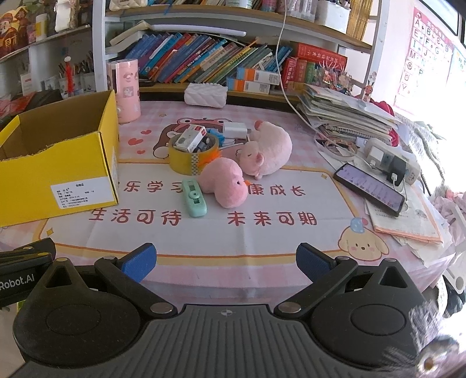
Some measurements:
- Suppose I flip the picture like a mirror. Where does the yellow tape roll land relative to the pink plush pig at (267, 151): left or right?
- Right
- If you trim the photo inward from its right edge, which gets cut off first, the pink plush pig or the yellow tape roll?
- The pink plush pig
